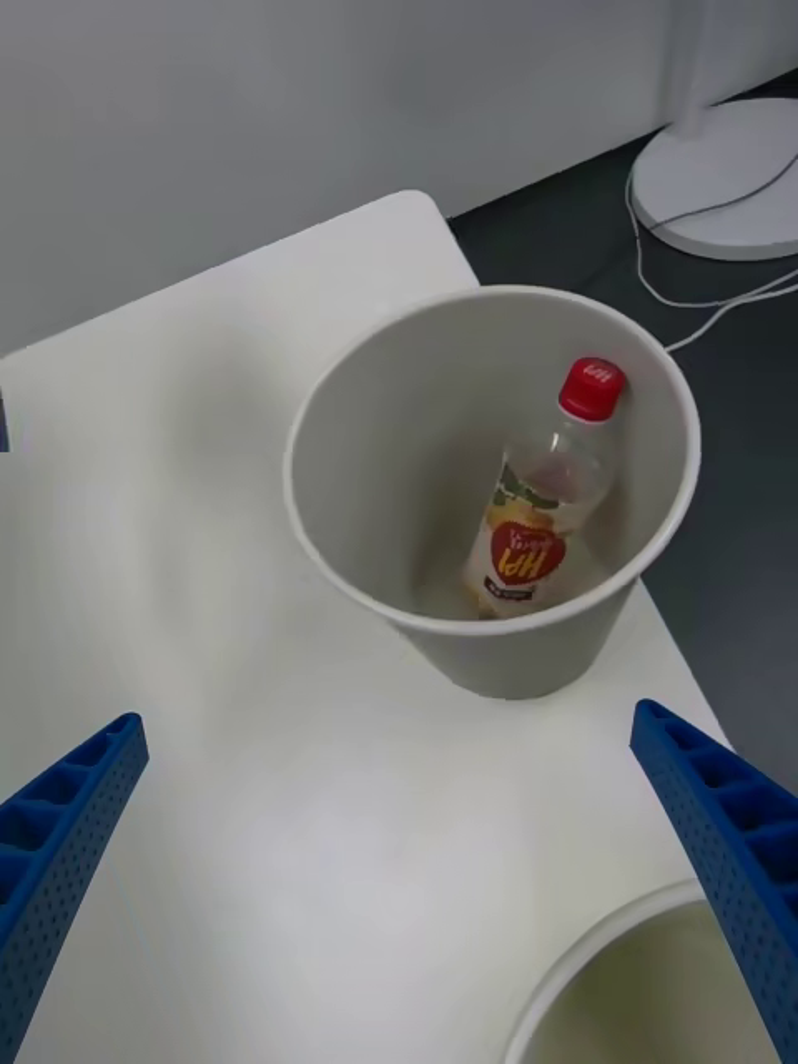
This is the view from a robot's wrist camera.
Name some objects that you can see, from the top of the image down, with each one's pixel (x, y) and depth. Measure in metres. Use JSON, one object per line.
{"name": "white round lamp base", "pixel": [730, 150], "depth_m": 1.738}
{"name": "white bucket", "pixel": [393, 454], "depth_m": 0.451}
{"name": "plastic bottle", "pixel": [556, 476], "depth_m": 0.383}

